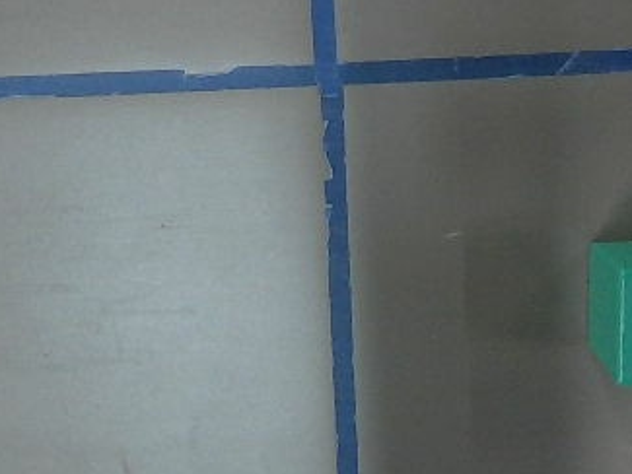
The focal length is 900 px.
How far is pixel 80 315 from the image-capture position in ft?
1.378

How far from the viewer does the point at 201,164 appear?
15.82 inches

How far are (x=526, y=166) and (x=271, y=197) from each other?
114mm

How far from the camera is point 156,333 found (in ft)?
1.380

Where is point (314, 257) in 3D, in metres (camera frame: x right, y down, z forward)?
(-0.001, 0.009, 0.409)

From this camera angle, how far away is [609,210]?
1.307 ft

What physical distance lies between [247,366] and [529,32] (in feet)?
0.646

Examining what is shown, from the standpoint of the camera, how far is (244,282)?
16.27 inches

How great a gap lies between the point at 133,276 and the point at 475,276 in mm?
156

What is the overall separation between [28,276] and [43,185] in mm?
44

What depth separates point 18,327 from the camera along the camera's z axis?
423 mm

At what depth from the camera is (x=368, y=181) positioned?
1.313 ft

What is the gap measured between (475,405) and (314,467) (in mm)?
82

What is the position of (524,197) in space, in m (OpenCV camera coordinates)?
(0.093, -0.018, 0.399)

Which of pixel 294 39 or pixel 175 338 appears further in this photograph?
pixel 175 338

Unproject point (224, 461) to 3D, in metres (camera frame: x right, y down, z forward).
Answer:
(-0.043, 0.106, 0.433)

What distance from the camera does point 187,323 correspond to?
419 millimetres

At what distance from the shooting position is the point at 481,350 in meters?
0.416

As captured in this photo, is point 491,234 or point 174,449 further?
point 174,449

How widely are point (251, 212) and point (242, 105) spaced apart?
0.048 metres
